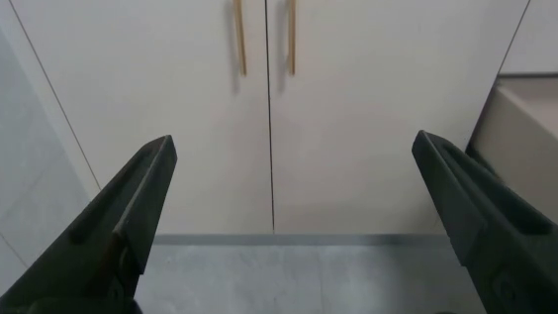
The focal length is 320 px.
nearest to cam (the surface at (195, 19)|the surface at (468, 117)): the surface at (195, 19)
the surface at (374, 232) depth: 83 cm
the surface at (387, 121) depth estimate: 62 cm
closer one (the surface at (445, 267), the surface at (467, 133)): the surface at (467, 133)
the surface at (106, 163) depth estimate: 69 cm
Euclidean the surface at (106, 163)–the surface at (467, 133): 75 cm
